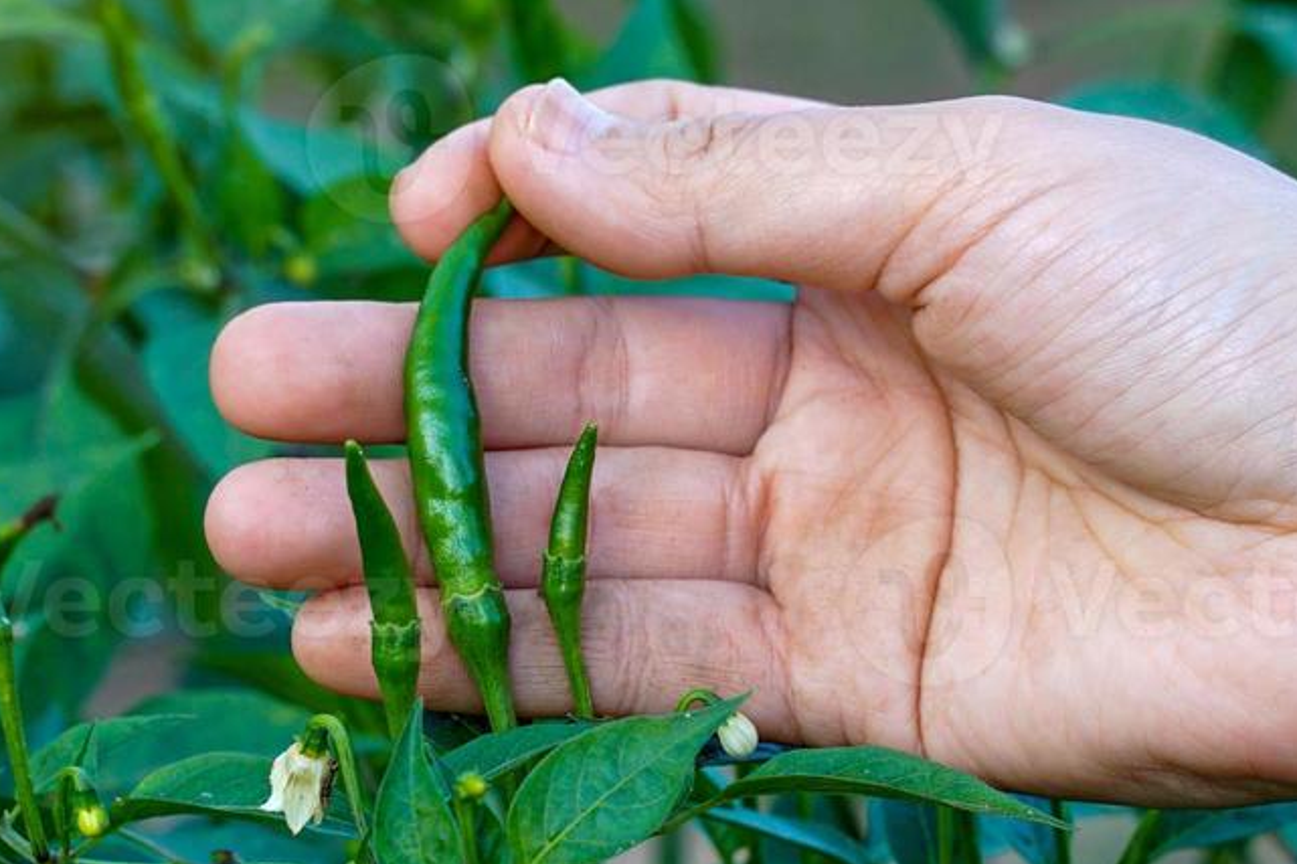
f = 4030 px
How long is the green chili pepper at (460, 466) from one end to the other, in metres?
0.069 m.
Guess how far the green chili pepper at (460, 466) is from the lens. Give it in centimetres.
56.0 cm.
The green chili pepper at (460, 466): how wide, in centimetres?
1.1 cm.
